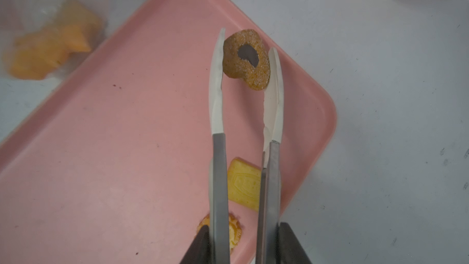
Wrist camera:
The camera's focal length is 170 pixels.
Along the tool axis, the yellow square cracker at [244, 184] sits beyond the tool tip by six centimetres.
